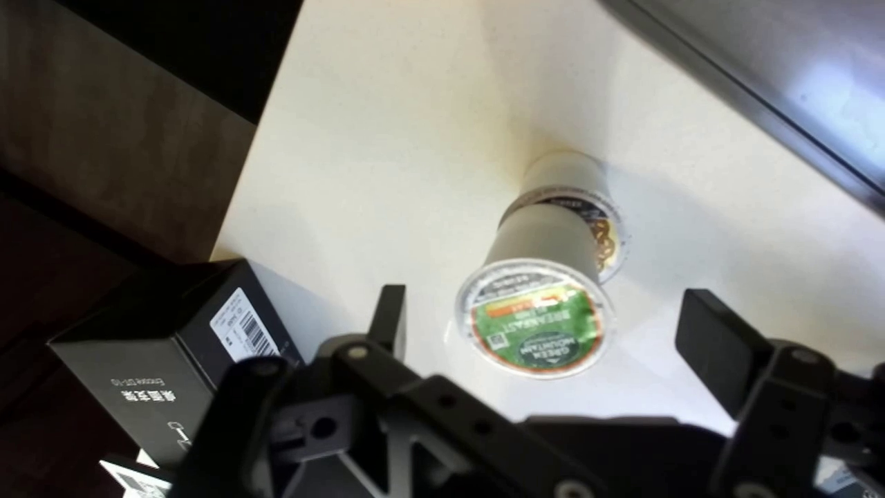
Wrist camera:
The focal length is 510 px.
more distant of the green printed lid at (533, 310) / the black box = the black box
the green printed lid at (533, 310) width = 0.047 m
